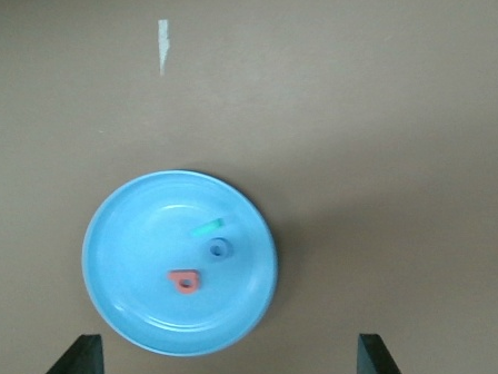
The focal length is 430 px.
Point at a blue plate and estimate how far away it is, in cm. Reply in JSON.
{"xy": [180, 262], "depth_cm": 45.8}
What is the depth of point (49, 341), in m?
0.479
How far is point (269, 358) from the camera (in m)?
0.477
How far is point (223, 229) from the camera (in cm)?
45.2
